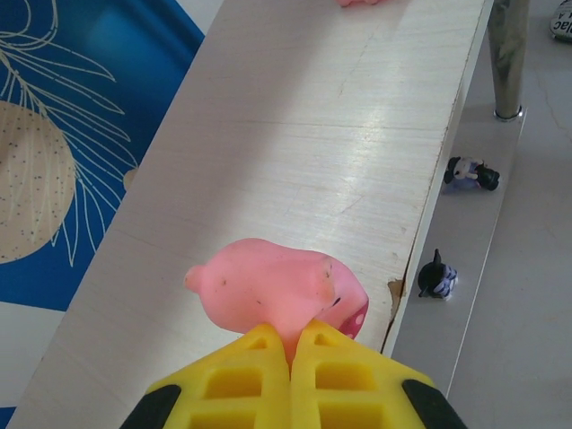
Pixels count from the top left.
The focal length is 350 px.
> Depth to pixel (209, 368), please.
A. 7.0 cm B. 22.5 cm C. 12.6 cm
A
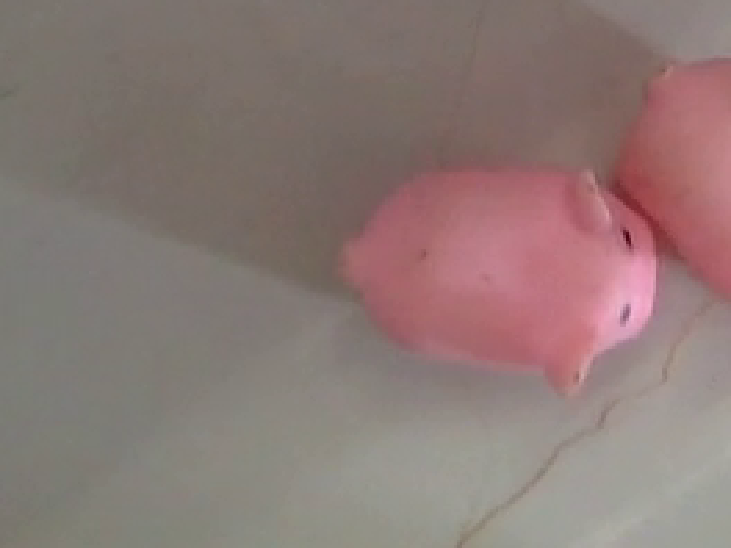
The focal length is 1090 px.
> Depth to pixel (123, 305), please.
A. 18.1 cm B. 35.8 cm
A
